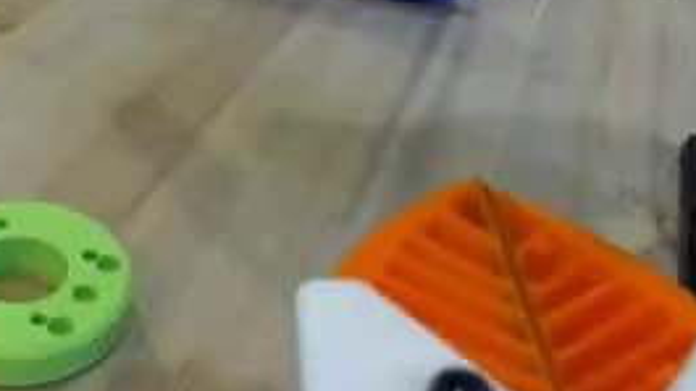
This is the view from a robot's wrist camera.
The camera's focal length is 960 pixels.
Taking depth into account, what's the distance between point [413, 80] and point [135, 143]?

Close to 19.1 cm.

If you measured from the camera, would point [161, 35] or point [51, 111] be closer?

Should be point [51, 111].

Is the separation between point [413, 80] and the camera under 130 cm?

yes

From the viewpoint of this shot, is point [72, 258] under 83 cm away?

yes

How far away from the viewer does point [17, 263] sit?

38.2 cm from the camera.

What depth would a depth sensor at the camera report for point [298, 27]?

That's 61.5 cm.

